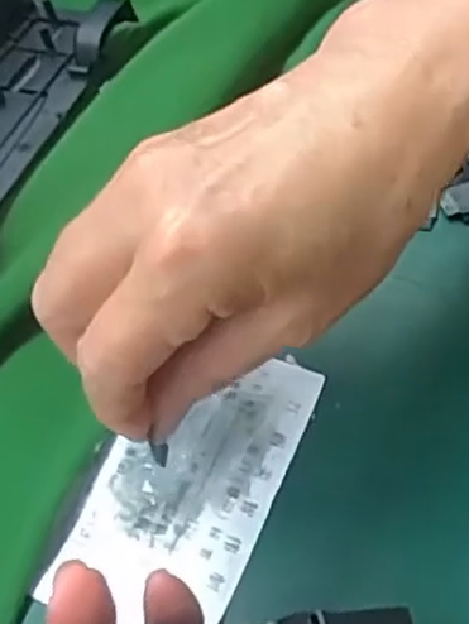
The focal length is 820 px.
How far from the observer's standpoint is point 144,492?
0.268 meters

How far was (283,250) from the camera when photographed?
0.193m

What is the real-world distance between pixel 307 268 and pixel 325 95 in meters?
0.046

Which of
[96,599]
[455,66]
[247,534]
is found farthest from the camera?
[247,534]

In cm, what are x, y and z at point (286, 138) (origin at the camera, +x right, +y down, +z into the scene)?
(1.3, -4.3, 19.9)

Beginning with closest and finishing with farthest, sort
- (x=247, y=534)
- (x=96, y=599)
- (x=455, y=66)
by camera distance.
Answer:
(x=96, y=599) < (x=455, y=66) < (x=247, y=534)

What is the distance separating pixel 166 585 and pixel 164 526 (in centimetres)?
5.5

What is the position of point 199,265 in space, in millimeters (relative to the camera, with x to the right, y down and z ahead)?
(-8, -11, 189)

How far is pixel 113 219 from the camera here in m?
0.205

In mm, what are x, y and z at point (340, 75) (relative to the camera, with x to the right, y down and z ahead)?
(28, -62, 208)

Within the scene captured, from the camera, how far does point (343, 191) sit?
197 millimetres

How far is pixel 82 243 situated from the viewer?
21.0cm

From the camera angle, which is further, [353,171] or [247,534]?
[247,534]

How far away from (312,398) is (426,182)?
9.4cm

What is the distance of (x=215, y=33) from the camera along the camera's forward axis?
13.75 inches

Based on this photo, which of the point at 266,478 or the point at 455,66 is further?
the point at 266,478

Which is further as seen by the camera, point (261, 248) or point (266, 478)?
point (266, 478)

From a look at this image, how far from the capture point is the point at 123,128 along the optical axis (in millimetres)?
333

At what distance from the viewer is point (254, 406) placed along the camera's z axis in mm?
276

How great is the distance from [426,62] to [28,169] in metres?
0.178

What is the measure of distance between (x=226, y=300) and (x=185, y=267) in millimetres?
14

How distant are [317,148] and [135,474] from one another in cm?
12.9

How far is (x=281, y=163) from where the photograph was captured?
195 mm
